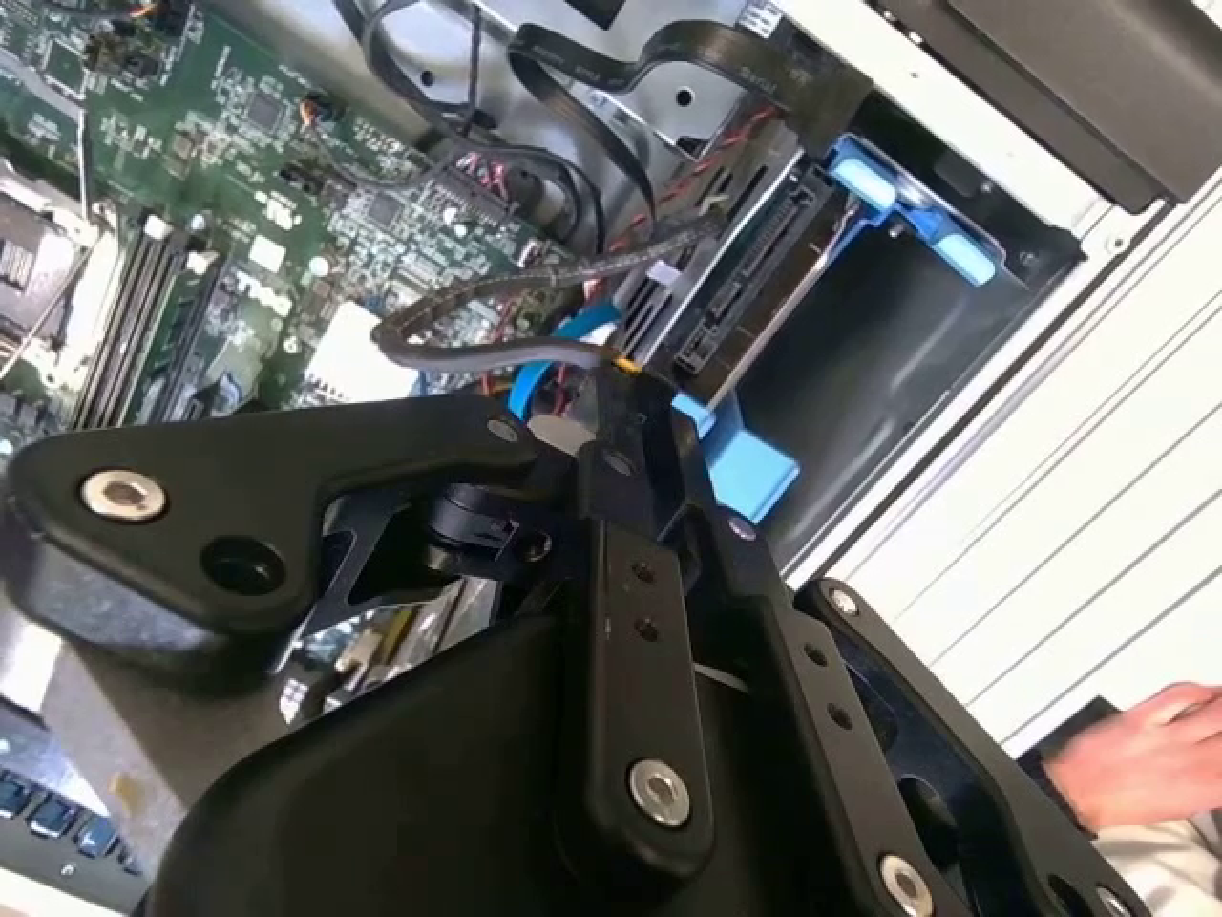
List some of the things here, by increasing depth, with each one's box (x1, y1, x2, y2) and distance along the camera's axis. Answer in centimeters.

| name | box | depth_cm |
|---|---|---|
| black ribbon cable | [508, 21, 871, 222] | 12.8 |
| blue plastic bracket | [829, 138, 1004, 287] | 17.4 |
| black ribbon cable | [340, 0, 496, 130] | 30.5 |
| black ribbon cable | [332, 0, 605, 250] | 31.4 |
| green circuit board | [0, 0, 563, 407] | 32.6 |

